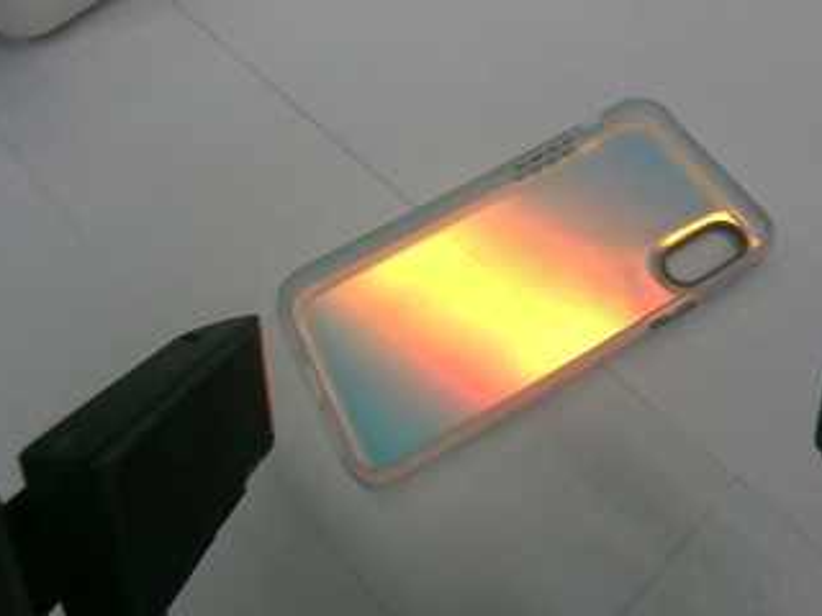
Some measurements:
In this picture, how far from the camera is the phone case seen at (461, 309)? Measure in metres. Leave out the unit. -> 0.181
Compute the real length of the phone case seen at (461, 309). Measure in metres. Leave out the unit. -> 0.155
